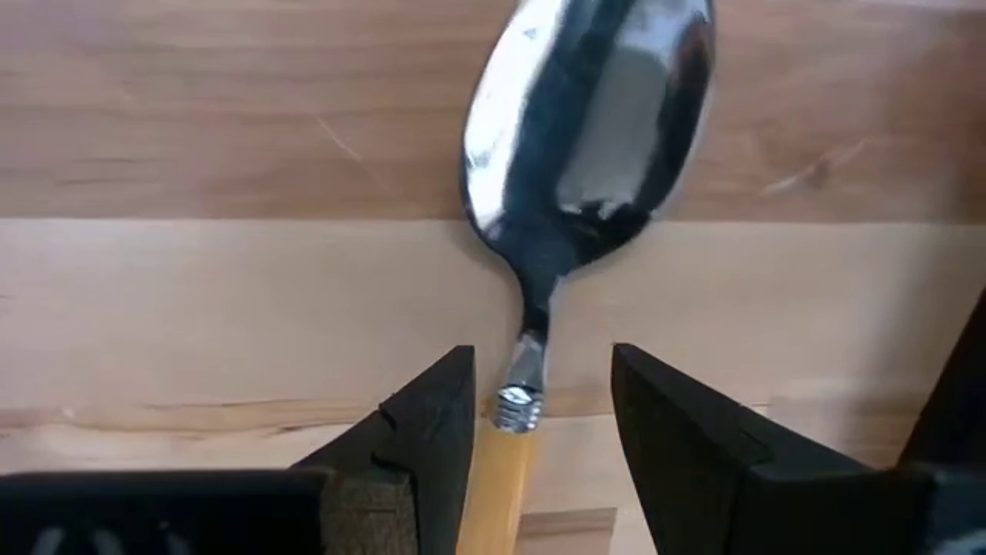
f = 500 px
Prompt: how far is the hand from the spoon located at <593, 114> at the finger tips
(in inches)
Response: Approx. 2.1 inches.

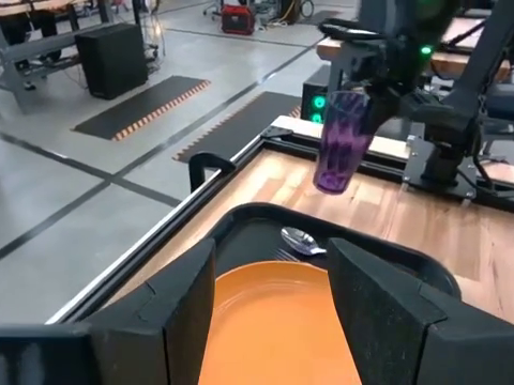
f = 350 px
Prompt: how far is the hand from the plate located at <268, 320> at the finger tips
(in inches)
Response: Approx. 14.0 inches.

